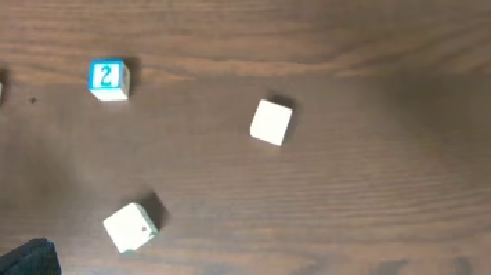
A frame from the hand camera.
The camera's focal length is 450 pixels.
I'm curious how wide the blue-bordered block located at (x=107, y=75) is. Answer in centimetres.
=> 3.6 centimetres
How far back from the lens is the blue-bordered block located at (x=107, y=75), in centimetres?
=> 41.7 centimetres
